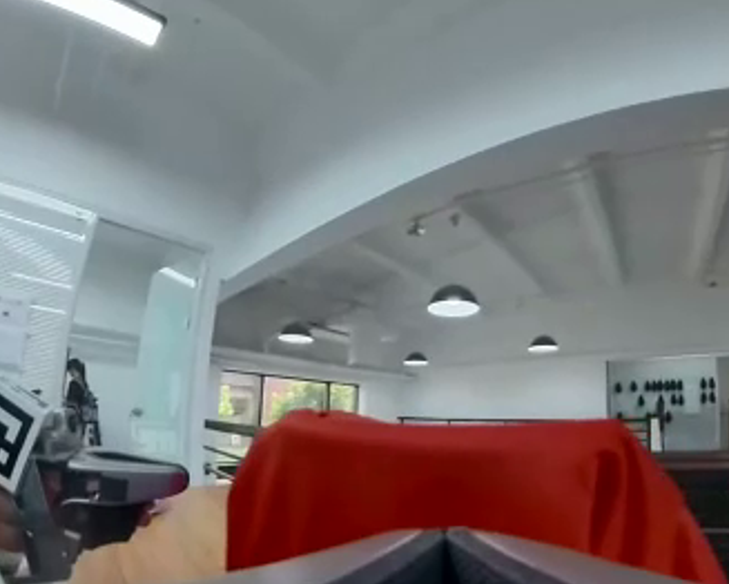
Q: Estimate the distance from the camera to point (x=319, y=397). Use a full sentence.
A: From the look of it, point (x=319, y=397) is 7.00 m from the camera.
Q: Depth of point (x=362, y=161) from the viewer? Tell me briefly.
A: Point (x=362, y=161) sits 2.08 m from the camera.
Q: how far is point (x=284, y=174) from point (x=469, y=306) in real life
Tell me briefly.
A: Going straight from point (x=469, y=306) to point (x=284, y=174) covers 2.15 m.
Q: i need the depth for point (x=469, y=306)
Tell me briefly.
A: The depth of point (x=469, y=306) is 3.37 m.
